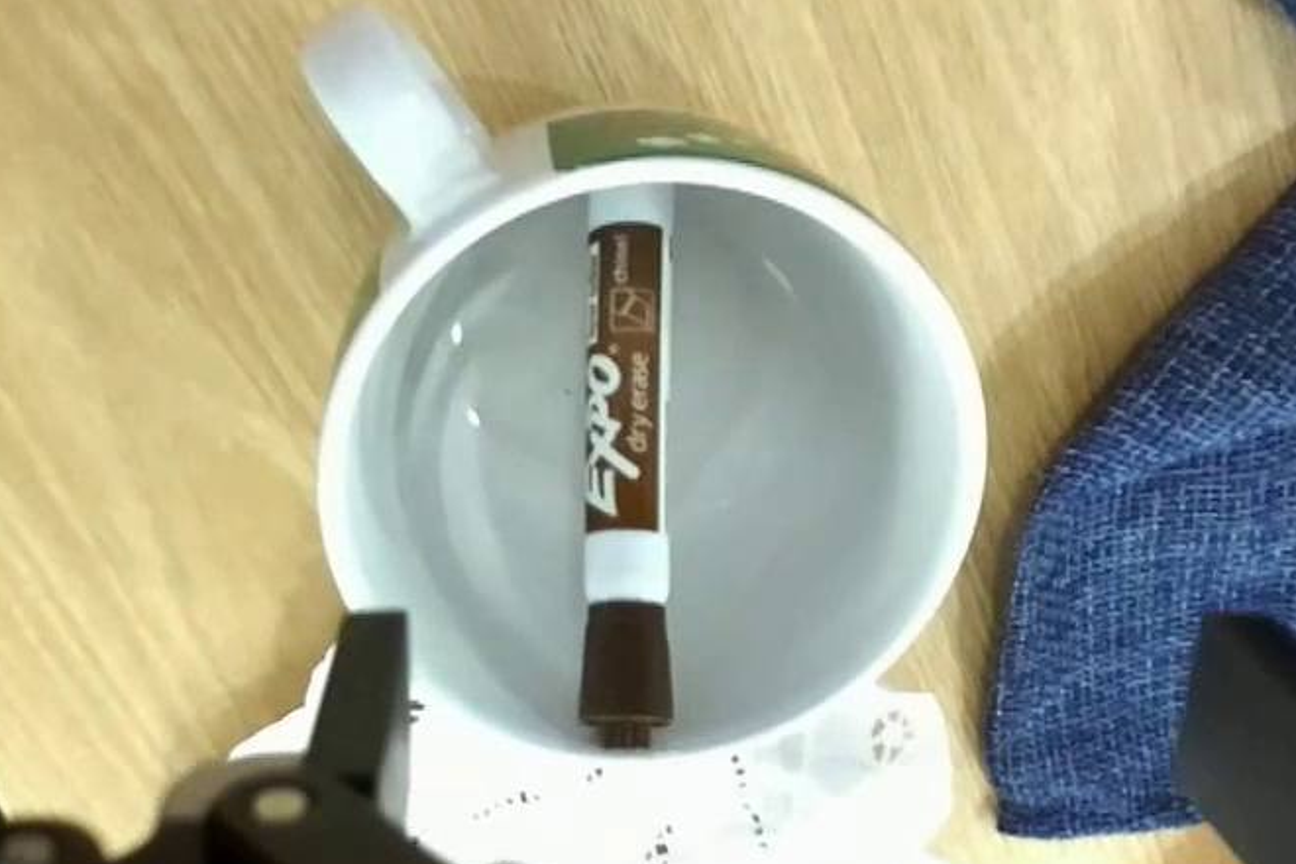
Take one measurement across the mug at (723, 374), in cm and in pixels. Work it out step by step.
Real span ≈ 11.1 cm
Endpoints: (333, 387), (973, 366)
Span in the image = √((973 - 333)² + (387 - 366)²) = 640 px
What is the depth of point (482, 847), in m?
0.374
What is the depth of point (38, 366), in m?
0.323
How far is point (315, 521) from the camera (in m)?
0.343
